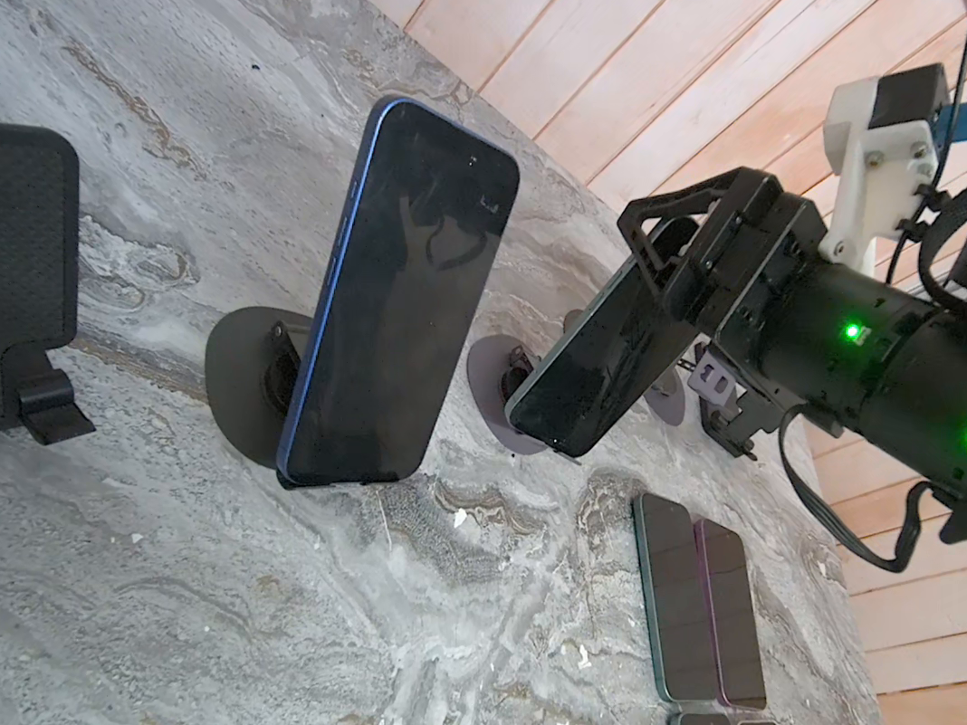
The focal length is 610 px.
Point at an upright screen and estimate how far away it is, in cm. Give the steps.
Position in the image: (401, 284)
Edge pixels: (353, 480), (451, 122)
Size in the image = √((451 - 353)² + (480 - 122)²) = 371 px
Actual size ≈ 14.1 cm
Distance from the camera = focal length × actual size / size in the image = 610 × 14.1 / 371 = 23.2 cm
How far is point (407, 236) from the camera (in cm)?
22.8
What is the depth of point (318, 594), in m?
0.27
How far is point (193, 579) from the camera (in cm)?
23.6
